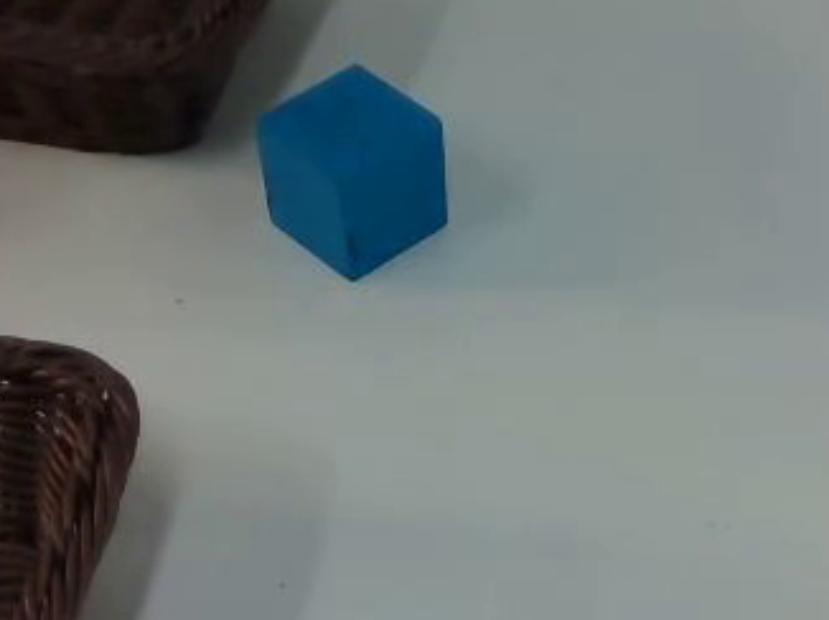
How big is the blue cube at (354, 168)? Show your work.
True size ≈ 6.7 cm
Edge pixels: (306, 89), (404, 249)
Size in pixels = √((404 - 306)² + (249 - 89)²) = 188 px
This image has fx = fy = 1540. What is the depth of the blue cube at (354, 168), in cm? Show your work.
Depth = focal length × true size / size in pixels = 1540 × 6.7 / 188 = 54.9 cm
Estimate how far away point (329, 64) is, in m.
0.663
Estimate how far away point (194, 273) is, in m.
0.577
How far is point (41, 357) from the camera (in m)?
0.457
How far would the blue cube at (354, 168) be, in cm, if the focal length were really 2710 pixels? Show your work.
Depth = focal length × true size / size in pixels = 2710 × 6.7 / 188 = 96.6 cm
